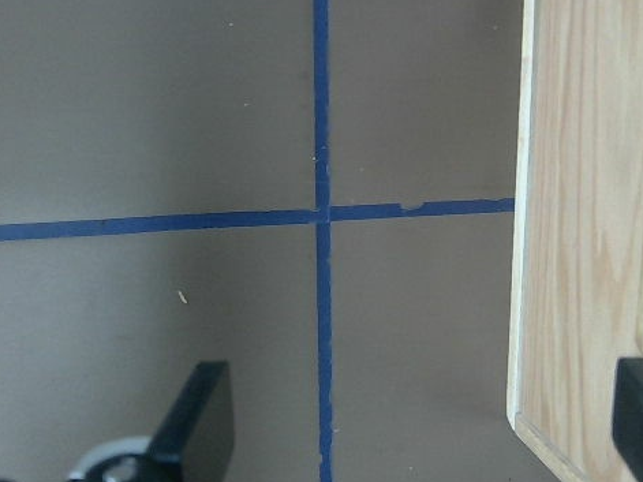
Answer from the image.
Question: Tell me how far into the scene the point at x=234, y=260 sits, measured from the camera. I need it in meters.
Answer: 0.419 m

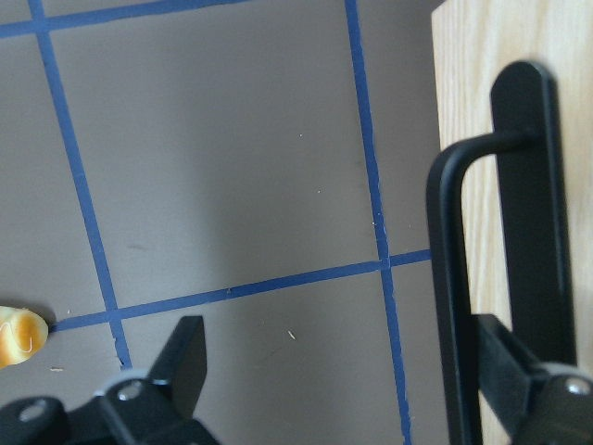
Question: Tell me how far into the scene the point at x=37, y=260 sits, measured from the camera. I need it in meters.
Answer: 0.354 m

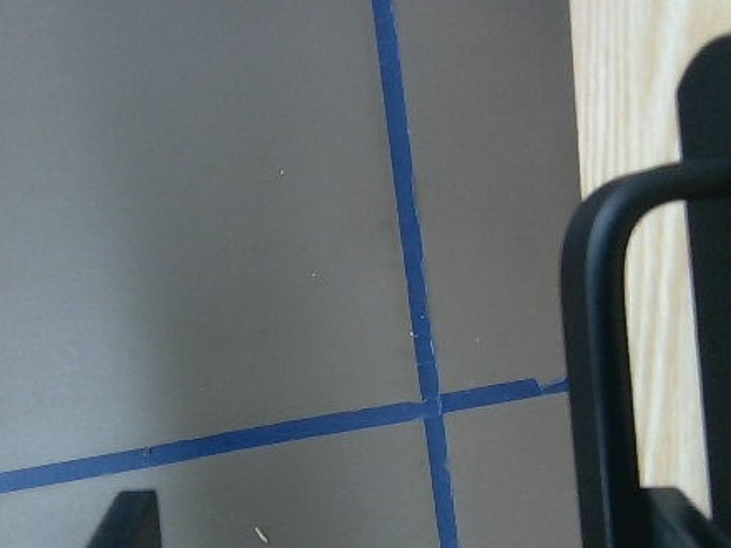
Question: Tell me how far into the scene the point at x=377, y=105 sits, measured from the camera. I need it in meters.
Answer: 0.358 m

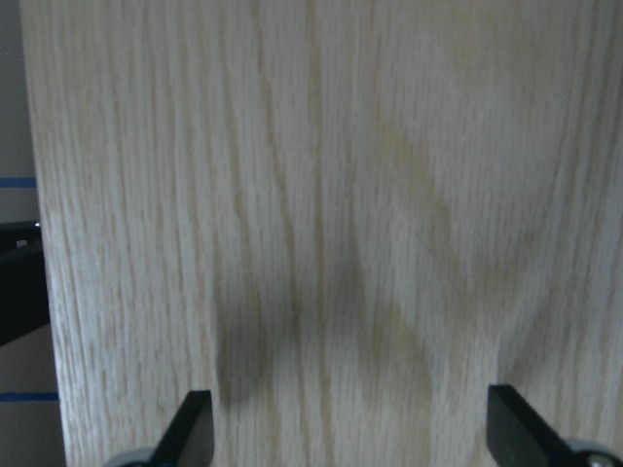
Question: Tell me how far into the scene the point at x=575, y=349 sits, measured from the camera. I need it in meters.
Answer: 0.172 m

